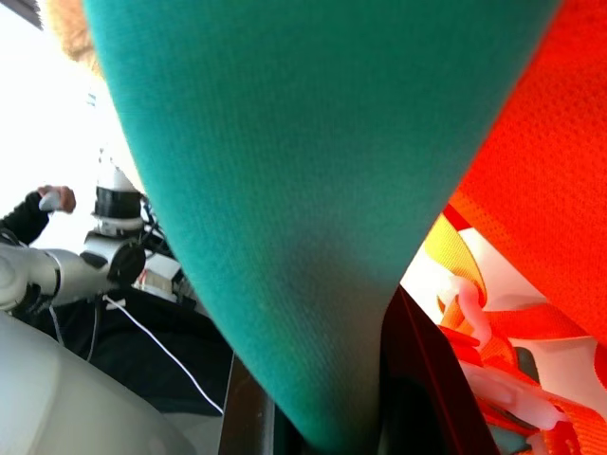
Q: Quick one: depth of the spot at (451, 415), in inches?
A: 2.2 inches
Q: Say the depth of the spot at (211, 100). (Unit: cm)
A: 4.5 centimeters
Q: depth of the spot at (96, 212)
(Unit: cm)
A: 43.4 centimeters
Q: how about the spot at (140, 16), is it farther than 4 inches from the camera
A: nope
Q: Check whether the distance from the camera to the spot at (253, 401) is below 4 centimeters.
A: nope
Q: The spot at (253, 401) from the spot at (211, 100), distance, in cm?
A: 4.6 centimeters
